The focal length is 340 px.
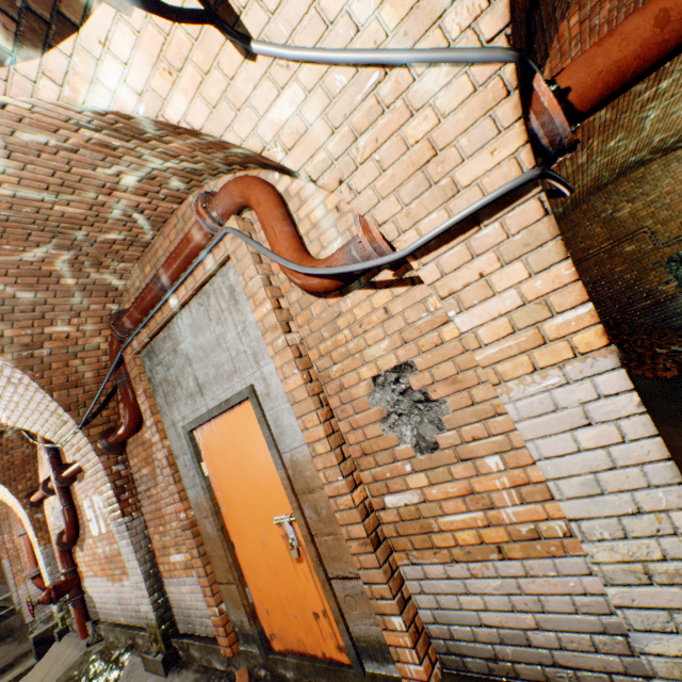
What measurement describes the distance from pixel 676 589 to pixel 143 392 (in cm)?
422

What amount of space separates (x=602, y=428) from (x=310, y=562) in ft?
7.45

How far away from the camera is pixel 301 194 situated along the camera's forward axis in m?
2.36

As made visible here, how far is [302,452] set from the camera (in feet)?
8.30

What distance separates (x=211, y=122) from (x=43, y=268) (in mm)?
2682

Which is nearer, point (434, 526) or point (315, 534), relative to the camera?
point (434, 526)

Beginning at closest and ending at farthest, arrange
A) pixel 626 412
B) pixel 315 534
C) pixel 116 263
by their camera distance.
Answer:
pixel 626 412 < pixel 315 534 < pixel 116 263

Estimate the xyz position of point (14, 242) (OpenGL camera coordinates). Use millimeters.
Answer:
(-2716, 820, -2836)

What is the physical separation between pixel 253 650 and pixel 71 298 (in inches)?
156

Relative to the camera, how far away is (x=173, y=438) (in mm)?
3623

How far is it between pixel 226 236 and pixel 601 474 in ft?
8.74

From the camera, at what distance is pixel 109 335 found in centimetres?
421

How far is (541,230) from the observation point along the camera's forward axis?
1.36 metres

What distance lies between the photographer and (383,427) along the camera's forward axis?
2.20 metres

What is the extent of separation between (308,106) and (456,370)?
4.90ft

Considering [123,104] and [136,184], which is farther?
[136,184]

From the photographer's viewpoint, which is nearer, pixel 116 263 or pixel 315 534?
pixel 315 534

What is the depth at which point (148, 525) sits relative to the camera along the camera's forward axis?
443 cm

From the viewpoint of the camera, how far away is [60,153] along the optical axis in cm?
223

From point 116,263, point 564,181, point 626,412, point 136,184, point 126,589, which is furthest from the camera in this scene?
point 126,589

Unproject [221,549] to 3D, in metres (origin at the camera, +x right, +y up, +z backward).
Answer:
(-1.17, -2.04, -3.33)

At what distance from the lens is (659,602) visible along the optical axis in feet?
4.40

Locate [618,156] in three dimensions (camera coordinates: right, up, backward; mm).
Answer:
(5803, 3865, -7129)
